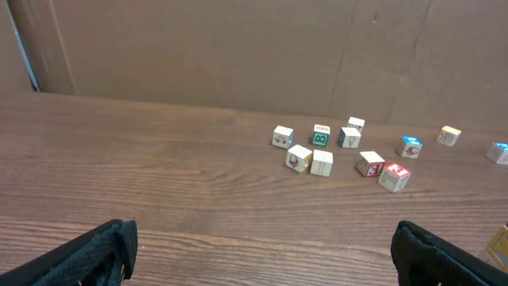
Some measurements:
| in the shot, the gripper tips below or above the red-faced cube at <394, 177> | below |
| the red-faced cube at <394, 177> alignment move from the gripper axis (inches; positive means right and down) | 8, 6 |
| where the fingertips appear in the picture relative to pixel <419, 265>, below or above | above |
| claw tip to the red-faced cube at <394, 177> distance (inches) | 14 |
